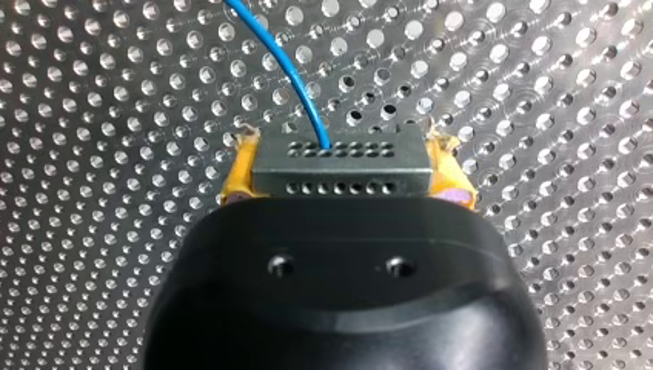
How do the surface at (134, 258) and the connector seen at (339, 159) compare, which is closer to the camera? Return JSON. Answer: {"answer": "connector seen at (339, 159)"}
camera-to-surface at (56, 127) minus camera-to-surface at (165, 304) (centimetres)? Return JSON. Answer: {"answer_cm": 23.0}
Find the distance between the surface at (164, 321) and the camera. Answer in centimetres. Return JSON. Answer: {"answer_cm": 7.8}
Where along the depth axis is the surface at (211, 56), counting from the camera (centimetres)? Return JSON. Answer: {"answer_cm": 26.6}
For this image, determine the depth of the surface at (601, 211). Answer in centimetres. Return JSON. Answer: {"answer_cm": 26.4}
how far the connector seen at (339, 159) from the surface at (379, 34)
Answer in centimetres. Return JSON. Answer: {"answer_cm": 14.6}
Please estimate how far the surface at (211, 56) lies from the surface at (134, 258). Answer in centimetres. Return JSON. Answer: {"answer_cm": 17.3}
